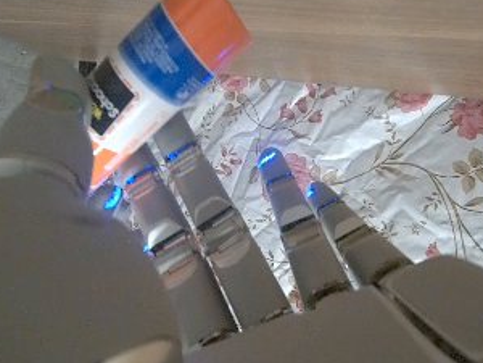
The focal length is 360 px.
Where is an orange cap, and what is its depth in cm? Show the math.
Location: (198, 7)
Opposite edges: (182, 34), (228, 3)
Size in the image = √((228 - 182)² + (34 - 3)²) = 55 px
Actual size ≈ 1.6 cm
Depth = focal length · actual size / size in the image = 360 · 1.6 / 55 = 10.5 cm
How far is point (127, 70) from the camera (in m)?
0.11
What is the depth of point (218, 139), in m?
0.63
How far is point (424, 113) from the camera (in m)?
0.49
